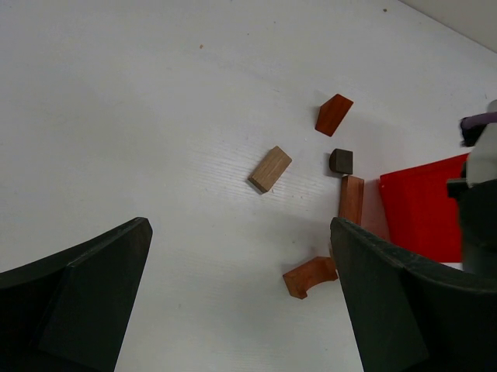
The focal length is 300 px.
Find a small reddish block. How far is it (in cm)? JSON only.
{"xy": [335, 108], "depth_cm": 43.2}
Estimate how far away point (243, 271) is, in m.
0.376
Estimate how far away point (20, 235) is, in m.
0.306
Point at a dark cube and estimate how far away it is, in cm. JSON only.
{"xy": [340, 158], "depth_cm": 43.5}
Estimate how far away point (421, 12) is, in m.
0.574
